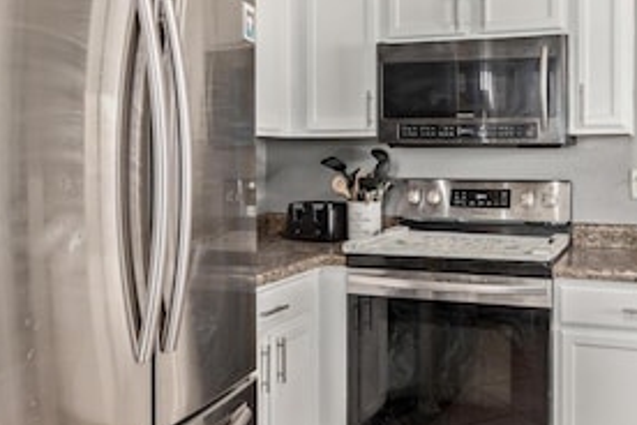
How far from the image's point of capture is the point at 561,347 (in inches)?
89.8

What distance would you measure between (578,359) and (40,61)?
6.12 feet

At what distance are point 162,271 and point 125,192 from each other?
173 millimetres

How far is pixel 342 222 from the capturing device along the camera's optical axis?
9.59 ft

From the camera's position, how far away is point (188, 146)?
1.43 metres

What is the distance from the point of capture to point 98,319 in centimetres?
131

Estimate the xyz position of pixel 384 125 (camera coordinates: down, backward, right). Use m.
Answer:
(-0.36, -2.77, 0.28)

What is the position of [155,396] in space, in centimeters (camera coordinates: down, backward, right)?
(35, -145, -31)

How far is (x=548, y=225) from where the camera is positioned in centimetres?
275

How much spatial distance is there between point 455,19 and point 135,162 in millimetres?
1712

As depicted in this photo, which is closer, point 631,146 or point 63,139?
point 63,139

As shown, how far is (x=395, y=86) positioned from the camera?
8.95 ft

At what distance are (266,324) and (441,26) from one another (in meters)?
1.34

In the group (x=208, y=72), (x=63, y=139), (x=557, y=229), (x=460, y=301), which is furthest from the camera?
(x=557, y=229)

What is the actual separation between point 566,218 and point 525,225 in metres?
0.17

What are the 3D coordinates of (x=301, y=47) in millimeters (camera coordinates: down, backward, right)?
(-723, -2978, -61)

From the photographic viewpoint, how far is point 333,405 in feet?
8.65

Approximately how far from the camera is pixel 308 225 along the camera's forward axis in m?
2.91

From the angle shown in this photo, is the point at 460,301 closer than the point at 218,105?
No

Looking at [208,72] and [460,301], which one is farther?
[460,301]

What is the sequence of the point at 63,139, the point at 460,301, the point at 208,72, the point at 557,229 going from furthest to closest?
the point at 557,229 > the point at 460,301 > the point at 208,72 > the point at 63,139

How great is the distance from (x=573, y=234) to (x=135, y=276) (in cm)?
195

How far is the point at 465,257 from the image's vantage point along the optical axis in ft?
7.63
